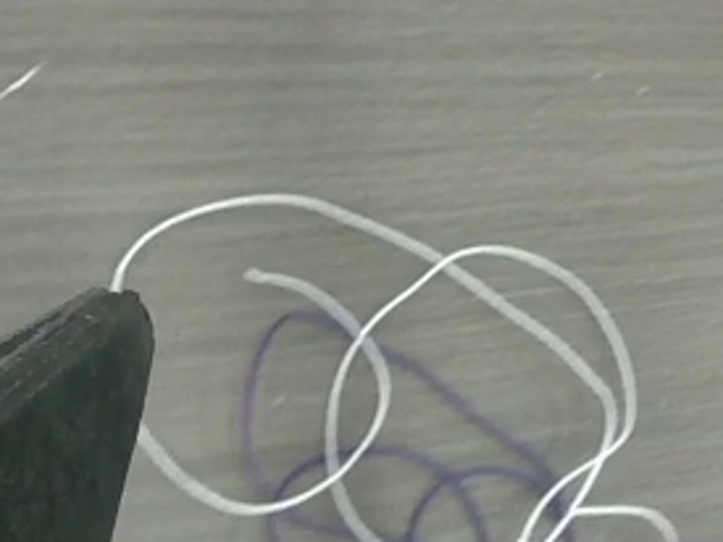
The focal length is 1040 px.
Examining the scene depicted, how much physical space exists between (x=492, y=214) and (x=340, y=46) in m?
0.092

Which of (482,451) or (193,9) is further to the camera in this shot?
(193,9)

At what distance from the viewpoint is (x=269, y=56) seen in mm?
404

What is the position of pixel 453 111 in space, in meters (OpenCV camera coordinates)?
(0.038, -0.065, 0.415)

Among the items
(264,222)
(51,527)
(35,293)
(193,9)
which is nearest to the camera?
(51,527)

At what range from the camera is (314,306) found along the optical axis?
37.2 centimetres

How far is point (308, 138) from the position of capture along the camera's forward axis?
0.396 meters

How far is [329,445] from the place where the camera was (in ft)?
1.165

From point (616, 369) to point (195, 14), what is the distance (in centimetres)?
21.2

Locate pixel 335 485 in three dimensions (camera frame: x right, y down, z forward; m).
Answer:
(-0.008, 0.071, 0.351)

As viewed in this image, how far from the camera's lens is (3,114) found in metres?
0.371

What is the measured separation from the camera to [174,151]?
15.01 inches

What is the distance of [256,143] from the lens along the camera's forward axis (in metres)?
0.390

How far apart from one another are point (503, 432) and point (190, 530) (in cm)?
11.2

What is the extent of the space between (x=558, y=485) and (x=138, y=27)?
230mm

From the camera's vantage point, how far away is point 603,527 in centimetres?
36.7

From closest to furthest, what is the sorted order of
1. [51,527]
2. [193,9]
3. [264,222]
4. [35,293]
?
[51,527], [35,293], [264,222], [193,9]

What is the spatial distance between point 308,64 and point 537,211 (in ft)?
0.353

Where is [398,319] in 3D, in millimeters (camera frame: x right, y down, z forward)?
(14, 17, 377)

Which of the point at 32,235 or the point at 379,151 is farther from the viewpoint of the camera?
the point at 379,151

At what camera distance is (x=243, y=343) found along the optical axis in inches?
14.25

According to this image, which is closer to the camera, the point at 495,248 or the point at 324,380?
the point at 324,380

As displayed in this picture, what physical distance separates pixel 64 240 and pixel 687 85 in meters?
0.271
